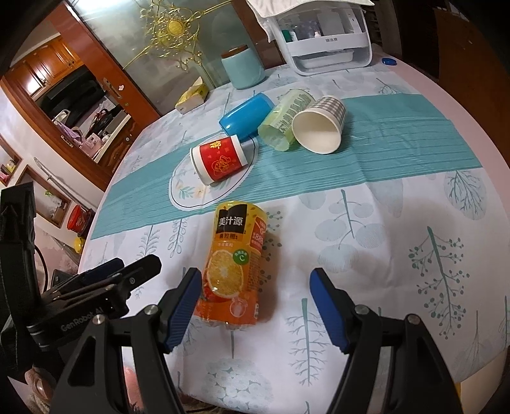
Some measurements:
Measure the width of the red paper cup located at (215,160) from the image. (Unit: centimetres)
7.5 centimeters

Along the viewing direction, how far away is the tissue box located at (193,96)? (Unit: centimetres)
54.2 centimeters

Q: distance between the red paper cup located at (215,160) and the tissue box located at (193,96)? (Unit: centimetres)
44.7 centimeters

